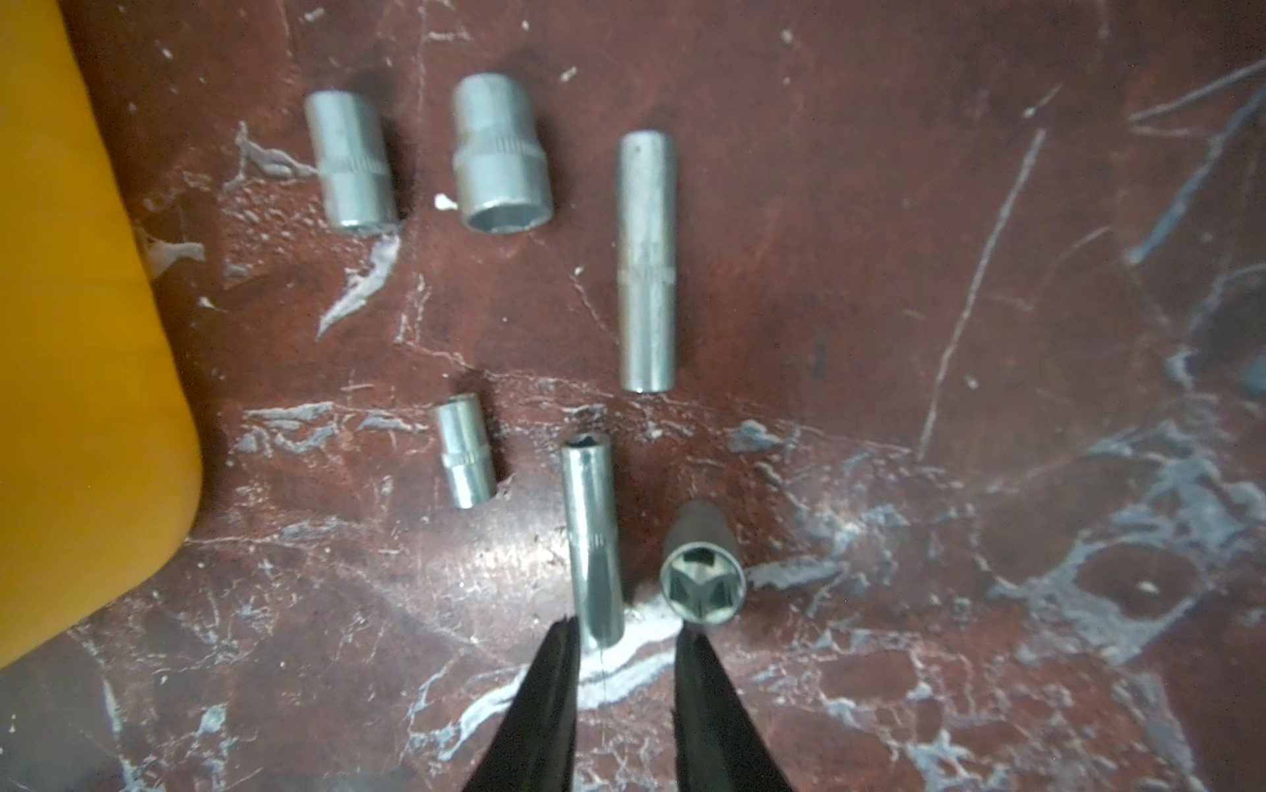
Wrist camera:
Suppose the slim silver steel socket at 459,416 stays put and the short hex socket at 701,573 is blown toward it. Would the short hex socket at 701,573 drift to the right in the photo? No
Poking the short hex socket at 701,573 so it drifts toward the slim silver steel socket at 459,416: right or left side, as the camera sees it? Right
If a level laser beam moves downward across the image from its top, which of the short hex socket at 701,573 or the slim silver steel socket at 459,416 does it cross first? The slim silver steel socket
